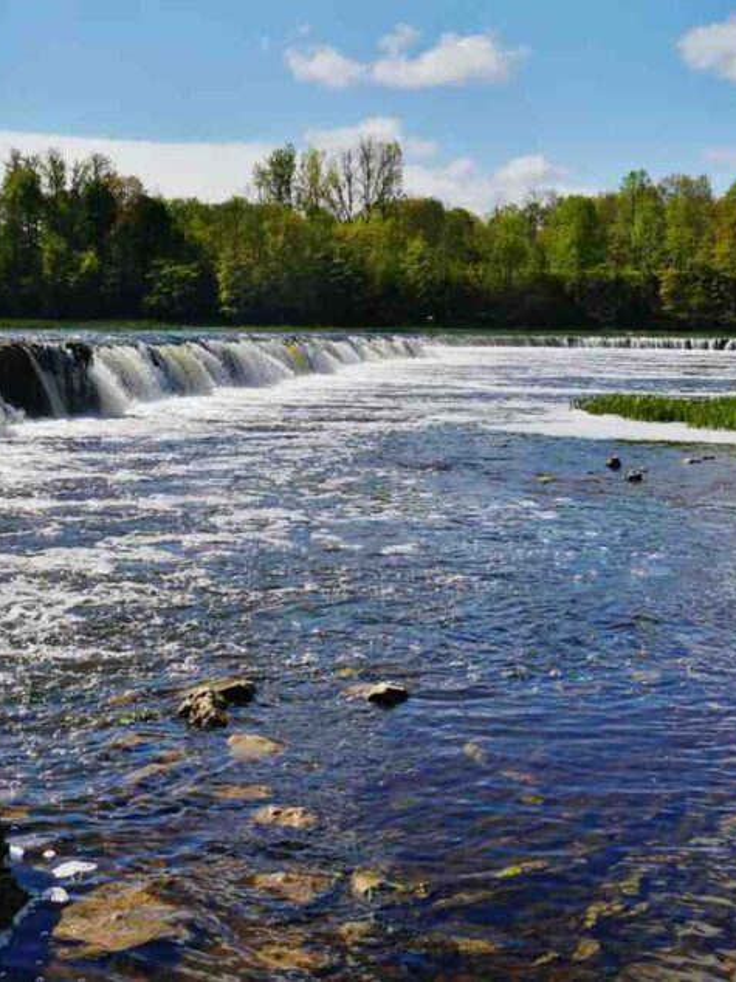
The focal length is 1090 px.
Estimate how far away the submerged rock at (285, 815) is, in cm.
626.2
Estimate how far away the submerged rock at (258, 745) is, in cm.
725.0
